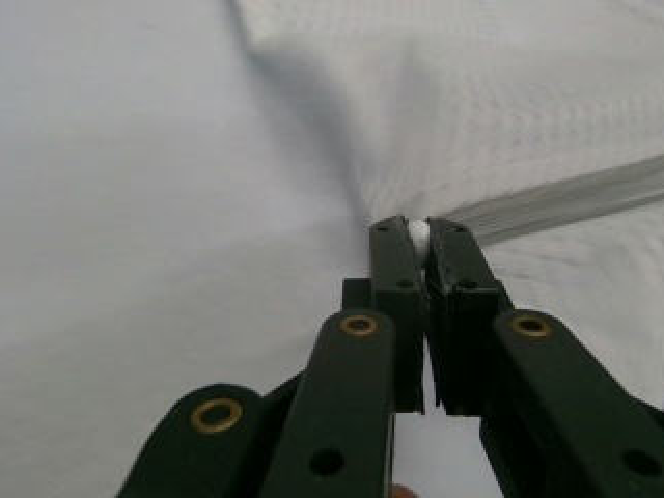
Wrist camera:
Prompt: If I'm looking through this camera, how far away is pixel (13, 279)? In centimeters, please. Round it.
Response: Pixel (13, 279) sits about 12 cm away.

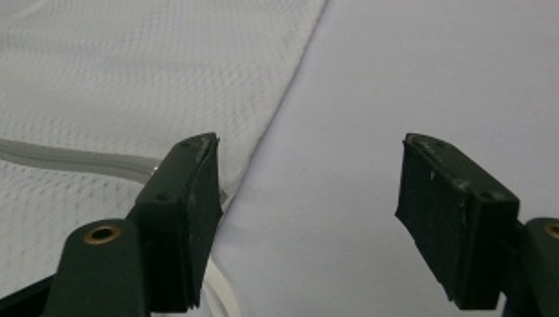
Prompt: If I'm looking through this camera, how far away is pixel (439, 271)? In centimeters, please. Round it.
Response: Pixel (439, 271) sits about 8 cm away.

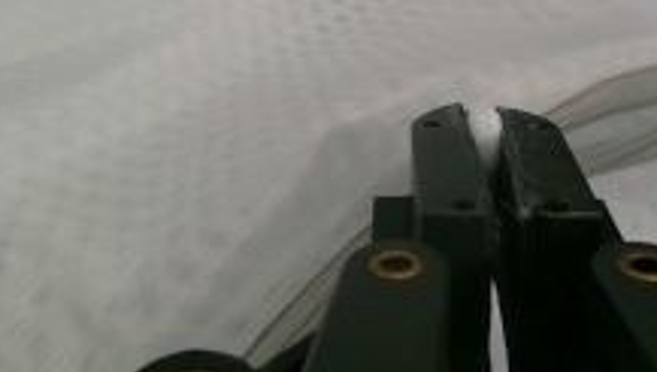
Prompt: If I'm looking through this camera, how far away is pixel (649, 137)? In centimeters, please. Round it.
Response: Pixel (649, 137) sits about 15 cm away.

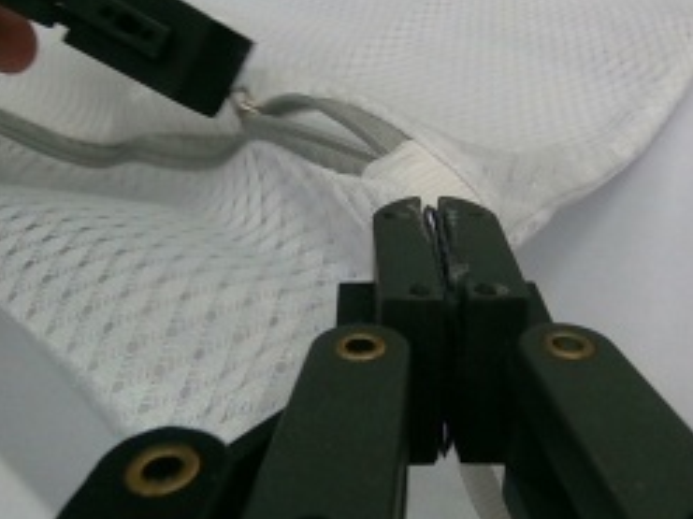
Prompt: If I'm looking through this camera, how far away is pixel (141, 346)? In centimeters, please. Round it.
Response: Pixel (141, 346) sits about 17 cm away.

